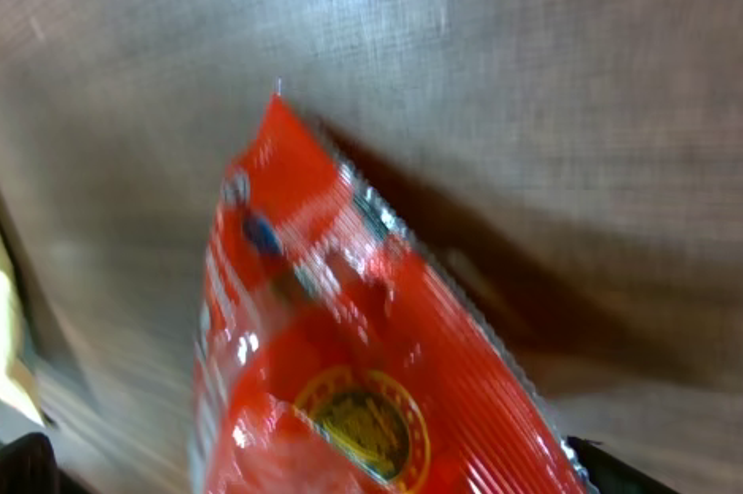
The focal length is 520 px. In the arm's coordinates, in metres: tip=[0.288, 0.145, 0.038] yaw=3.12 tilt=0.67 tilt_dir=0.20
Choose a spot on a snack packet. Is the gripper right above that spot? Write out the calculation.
Snack packet: pixel (373, 429)
Spot straight below the gripper: (347, 411)
Offset right in the picture ~ 0.006 m
Offset up in the picture ~ -0.002 m
Picture right, in the arm's axes = (cos(yaw), sin(yaw)) = (cos(3.12), sin(3.12)) = (-1.000, 0.022)
Picture up, in the arm's axes = (-sin(yaw), cos(yaw)) = (-0.022, -1.000)
Move = offset right * picture right + offset up * picture up = 0.006 * (-1.000, 0.022) + (-0.002) * (-0.022, -1.000) = (-0.006, 0.002) m
Goal = tip + move = (0.288, 0.145) + (-0.006, 0.002) = (0.282, 0.147) m
Distance to move = sqrt((-0.006)**2 + 0.002**2) = 0.006 m
Lined up (within 0.02 m)? 0.006 < 0.02, so yes
